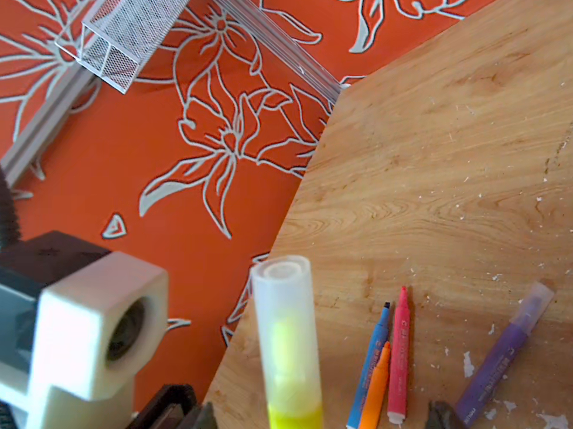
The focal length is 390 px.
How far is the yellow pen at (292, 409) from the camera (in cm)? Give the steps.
True span ≈ 1.4 cm
Edge pixels: (268, 412), (322, 407)
Span in the image = √((322 - 268)² + (412 - 407)²) = 54 px
Distance = focal length × true span / span in the image = 390 × 1.4 / 54 = 10.1 cm
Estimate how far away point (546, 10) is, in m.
0.469
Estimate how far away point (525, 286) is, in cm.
31.8
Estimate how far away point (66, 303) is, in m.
0.106
